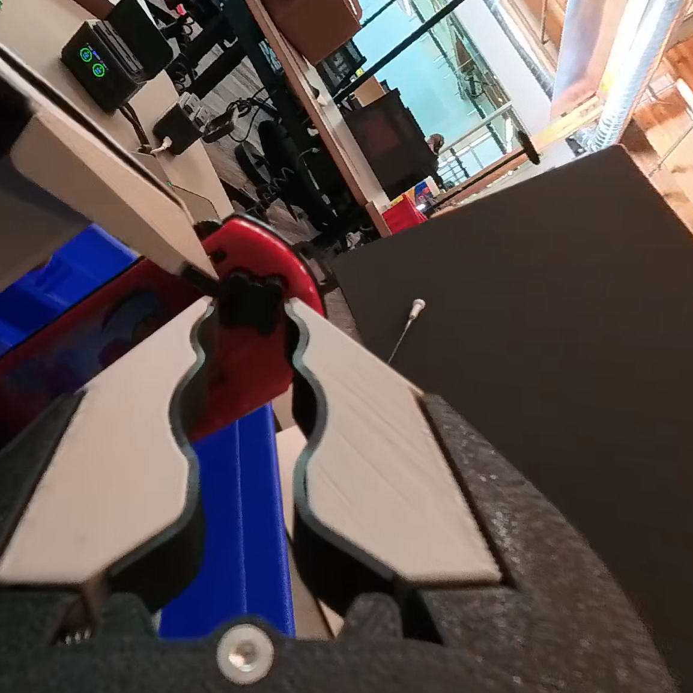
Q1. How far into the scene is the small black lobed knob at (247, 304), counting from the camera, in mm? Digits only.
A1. 145

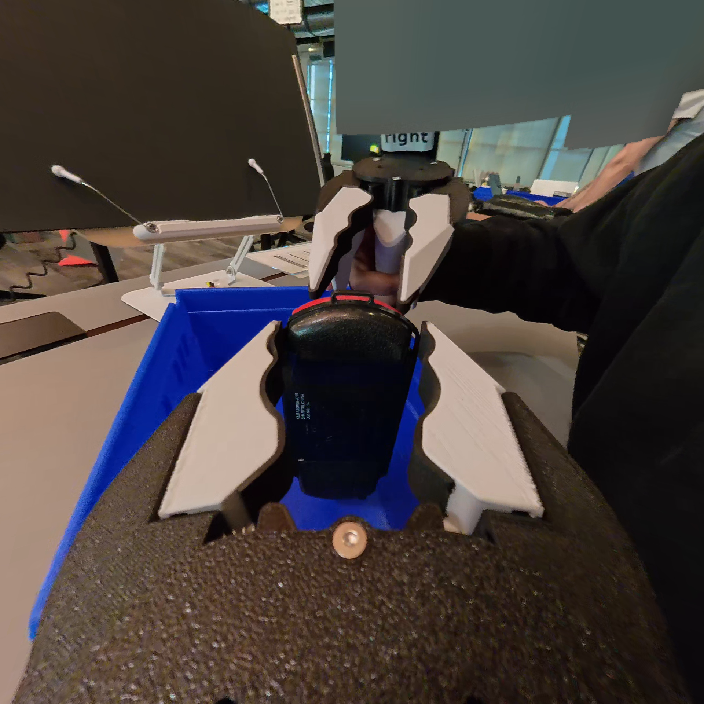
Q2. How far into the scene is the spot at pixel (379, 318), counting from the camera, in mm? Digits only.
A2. 124

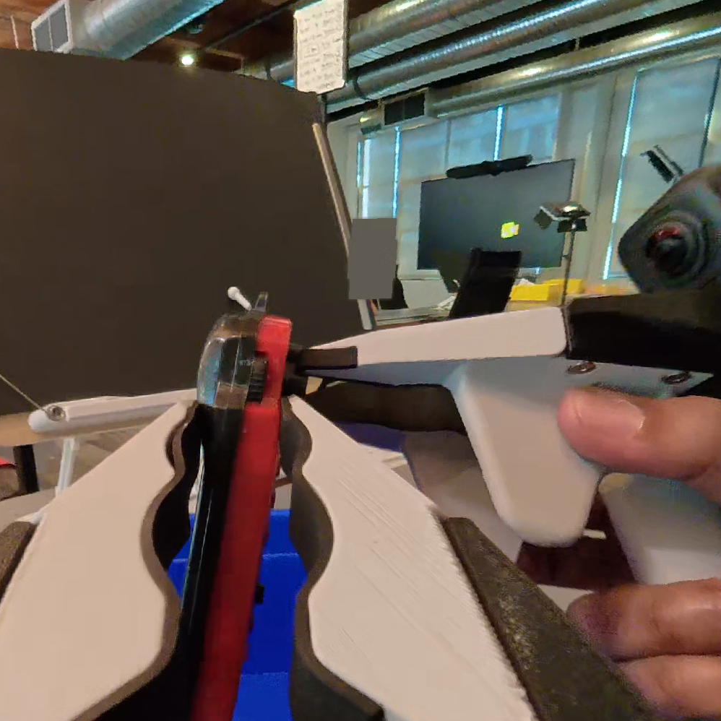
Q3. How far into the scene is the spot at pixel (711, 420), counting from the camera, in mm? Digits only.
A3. 153

